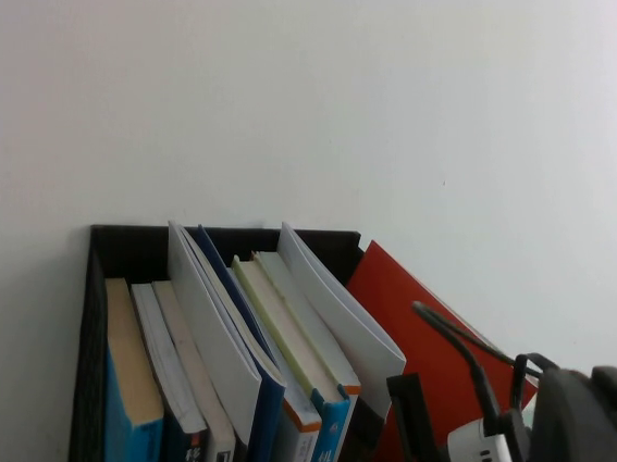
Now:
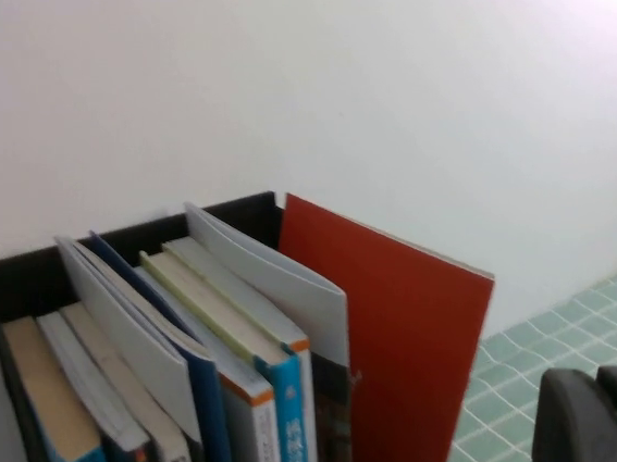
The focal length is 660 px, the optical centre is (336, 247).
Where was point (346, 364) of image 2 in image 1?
[384, 417]
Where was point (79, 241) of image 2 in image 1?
[187, 230]
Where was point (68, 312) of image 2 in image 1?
[158, 287]
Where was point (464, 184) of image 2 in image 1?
[529, 275]
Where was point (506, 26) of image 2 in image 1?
[615, 147]
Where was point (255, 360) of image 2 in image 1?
[313, 392]
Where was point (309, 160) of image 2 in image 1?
[399, 215]
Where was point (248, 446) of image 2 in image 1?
out of view
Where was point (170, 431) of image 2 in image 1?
[224, 427]
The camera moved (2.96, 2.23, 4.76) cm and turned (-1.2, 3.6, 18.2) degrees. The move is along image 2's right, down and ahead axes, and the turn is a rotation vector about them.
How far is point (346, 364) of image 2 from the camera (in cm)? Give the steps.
Match in image 1: (384, 417)
Lens distortion: small
With the camera's turn undone = (384, 417) rotated by (1.2, -3.6, -18.2) degrees = (391, 385)
Shift in x = 391 - 346 = 45 px
Pixels from centre = 391 - 336 = 55 px
Depth = (focal length * move right - pixels from centre * move ahead) / shift = (660 * 2.96 - 55 * 4.76) / 45 = (1953.6 - 261.8) / 45 = 1691.8 / 45 = 37.6 cm
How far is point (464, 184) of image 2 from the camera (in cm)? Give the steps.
Match in image 1: (529, 275)
Lens distortion: small
With the camera's turn undone = (529, 275) rotated by (1.2, -3.6, -18.2) degrees = (482, 207)
Shift in y = 207 - 184 = 23 px
Pixels from centre = 207 - 247 = -40 px
Depth = (focal length * move down - pixels from centre * move ahead) / shift = (660 * 2.23 - (-40) * 4.76) / 23 = (1471.8 - (-190.4)) / 23 = 1662.2 / 23 = 72.3 cm
